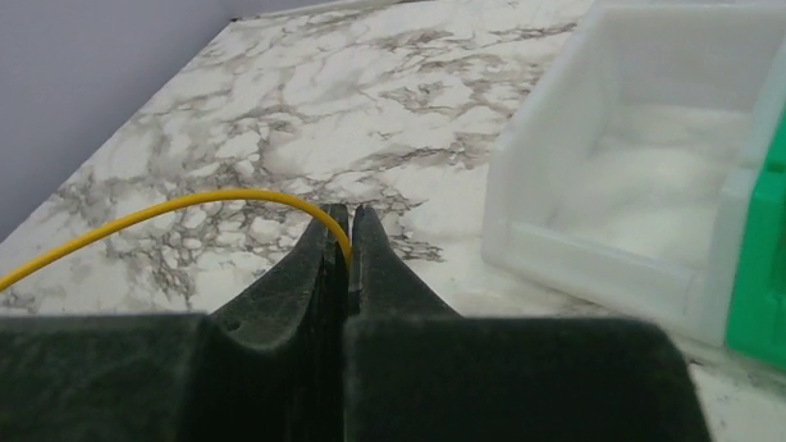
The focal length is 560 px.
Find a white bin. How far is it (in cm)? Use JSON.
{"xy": [630, 151], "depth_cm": 35.7}
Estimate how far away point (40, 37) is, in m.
0.710
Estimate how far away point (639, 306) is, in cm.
25.4
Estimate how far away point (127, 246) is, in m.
0.527
